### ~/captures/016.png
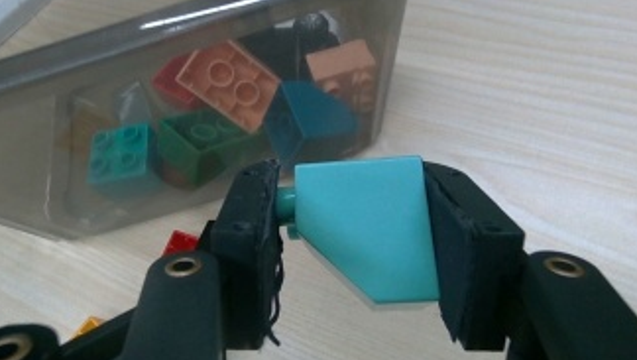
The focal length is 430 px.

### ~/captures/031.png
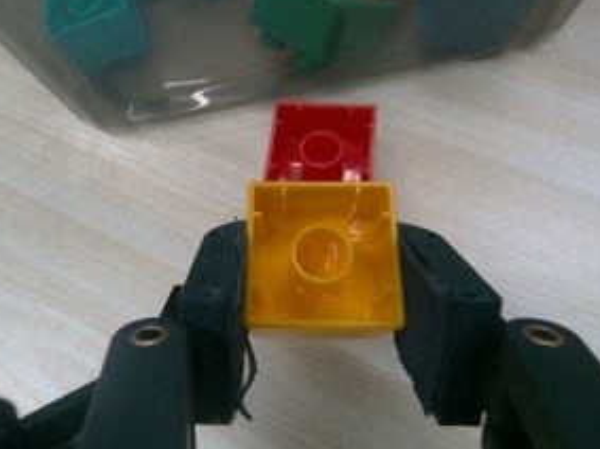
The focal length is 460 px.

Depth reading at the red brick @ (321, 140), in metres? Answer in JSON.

{"estimate_m": 0.132}

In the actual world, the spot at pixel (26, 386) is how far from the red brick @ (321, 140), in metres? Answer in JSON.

{"estimate_m": 0.118}

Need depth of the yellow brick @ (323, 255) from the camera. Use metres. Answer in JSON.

{"estimate_m": 0.098}

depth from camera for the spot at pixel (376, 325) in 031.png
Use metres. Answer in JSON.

{"estimate_m": 0.087}

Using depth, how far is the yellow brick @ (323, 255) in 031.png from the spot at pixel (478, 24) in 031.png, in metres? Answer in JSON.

{"estimate_m": 0.112}

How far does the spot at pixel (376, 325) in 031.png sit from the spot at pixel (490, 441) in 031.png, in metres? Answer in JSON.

{"estimate_m": 0.026}

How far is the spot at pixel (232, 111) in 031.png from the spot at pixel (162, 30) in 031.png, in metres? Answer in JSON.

{"estimate_m": 0.050}

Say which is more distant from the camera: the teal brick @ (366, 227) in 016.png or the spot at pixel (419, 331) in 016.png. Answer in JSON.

{"estimate": "spot at pixel (419, 331) in 016.png"}

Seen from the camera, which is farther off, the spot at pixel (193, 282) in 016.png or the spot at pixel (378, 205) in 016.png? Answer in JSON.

{"estimate": "spot at pixel (378, 205) in 016.png"}

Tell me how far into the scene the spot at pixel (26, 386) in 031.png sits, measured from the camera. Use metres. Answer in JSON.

{"estimate_m": 0.139}

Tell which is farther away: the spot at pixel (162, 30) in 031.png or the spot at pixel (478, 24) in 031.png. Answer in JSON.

{"estimate": "spot at pixel (478, 24) in 031.png"}

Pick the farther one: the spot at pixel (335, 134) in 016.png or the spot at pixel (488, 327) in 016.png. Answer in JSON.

{"estimate": "spot at pixel (335, 134) in 016.png"}

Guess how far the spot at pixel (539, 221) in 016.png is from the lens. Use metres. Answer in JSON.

{"estimate_m": 0.203}

